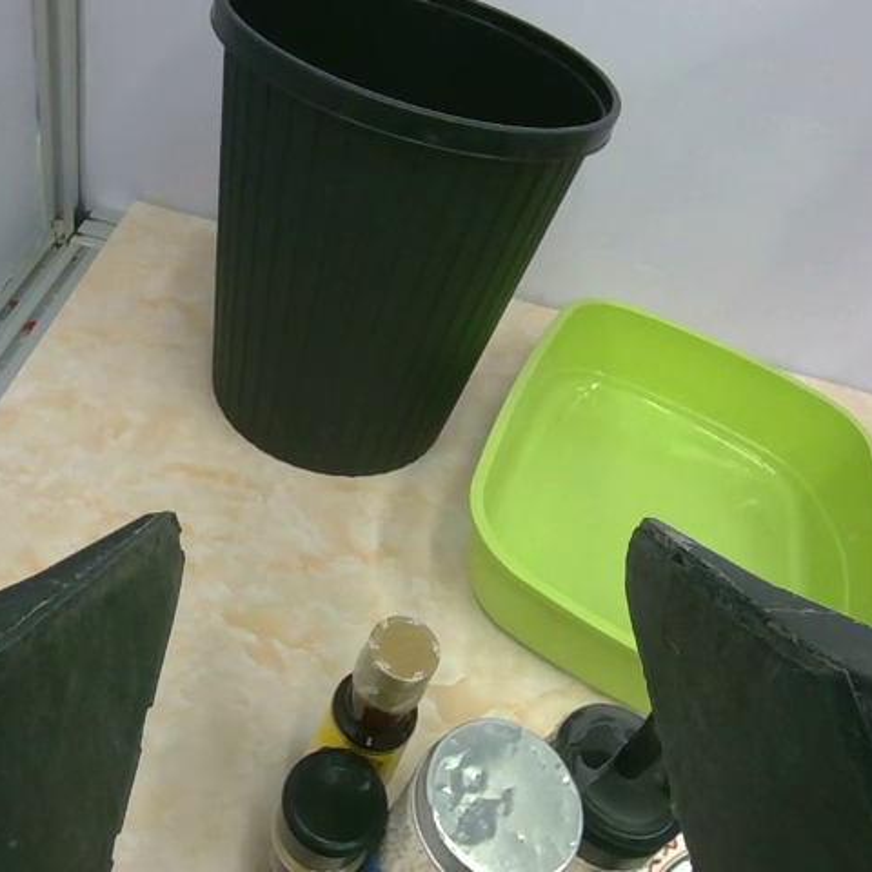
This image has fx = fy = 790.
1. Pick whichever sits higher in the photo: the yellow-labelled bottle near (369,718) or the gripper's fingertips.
the gripper's fingertips
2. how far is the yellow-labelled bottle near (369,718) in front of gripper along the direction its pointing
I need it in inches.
1.3 in
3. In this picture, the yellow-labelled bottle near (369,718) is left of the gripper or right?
left
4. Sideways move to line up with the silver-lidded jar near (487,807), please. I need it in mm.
31 mm right
